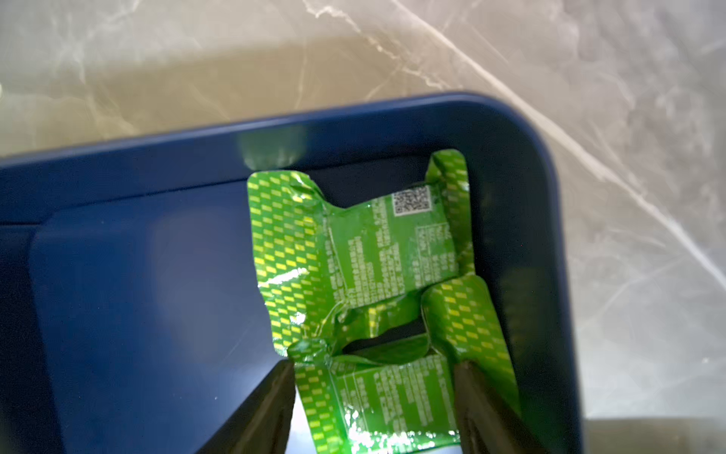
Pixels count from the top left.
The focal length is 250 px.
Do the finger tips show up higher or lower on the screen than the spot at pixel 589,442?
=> higher
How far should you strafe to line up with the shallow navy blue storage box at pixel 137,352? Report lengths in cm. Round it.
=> 10 cm left
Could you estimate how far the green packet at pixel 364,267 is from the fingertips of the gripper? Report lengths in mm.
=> ~38 mm
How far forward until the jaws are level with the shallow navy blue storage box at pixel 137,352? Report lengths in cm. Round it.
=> ~1 cm
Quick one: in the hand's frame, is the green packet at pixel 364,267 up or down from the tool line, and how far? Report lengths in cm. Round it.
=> 4 cm up
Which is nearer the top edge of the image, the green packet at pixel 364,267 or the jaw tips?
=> the green packet at pixel 364,267
